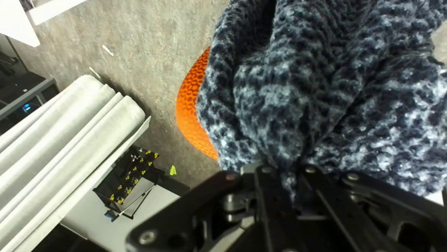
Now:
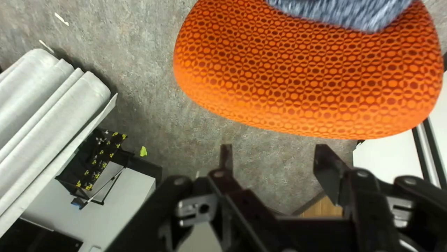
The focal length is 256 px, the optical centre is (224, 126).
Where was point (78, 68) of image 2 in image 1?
[118, 93]
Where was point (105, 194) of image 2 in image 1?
[135, 209]
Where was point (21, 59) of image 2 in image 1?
[73, 83]
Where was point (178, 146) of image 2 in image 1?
[204, 168]
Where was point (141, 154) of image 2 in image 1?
[171, 173]
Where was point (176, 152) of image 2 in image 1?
[202, 173]
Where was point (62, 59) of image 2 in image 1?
[106, 84]
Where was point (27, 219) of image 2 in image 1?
[66, 226]
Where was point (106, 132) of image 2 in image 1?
[140, 150]
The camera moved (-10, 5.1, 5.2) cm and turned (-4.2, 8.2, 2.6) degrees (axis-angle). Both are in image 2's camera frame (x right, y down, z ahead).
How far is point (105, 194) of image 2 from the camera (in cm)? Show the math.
Match in image 1: (135, 209)
Lens distortion: small
With the camera's turn undone = (135, 209) rotated by (4.2, -8.2, -2.6) degrees = (98, 198)
Parallax in x = 98 − 105 = -7 px, too small to triangulate
Estimated depth ≈ 250.7 cm
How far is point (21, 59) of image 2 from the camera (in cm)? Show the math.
Match in image 1: (73, 83)
Lens distortion: small
With the camera's turn undone = (73, 83) rotated by (4.2, -8.2, -2.6) degrees = (13, 66)
Parallax in x = 13 − 21 = -8 px, too small to triangulate
Estimated depth ≈ 184.6 cm
